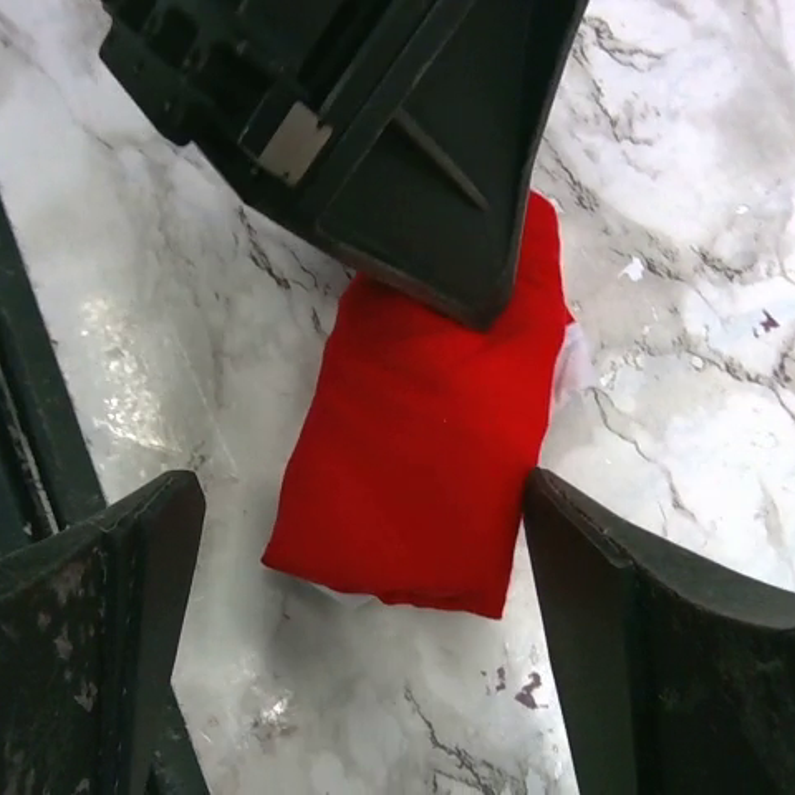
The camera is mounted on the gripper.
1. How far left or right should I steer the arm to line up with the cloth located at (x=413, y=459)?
1.2 cm to the right
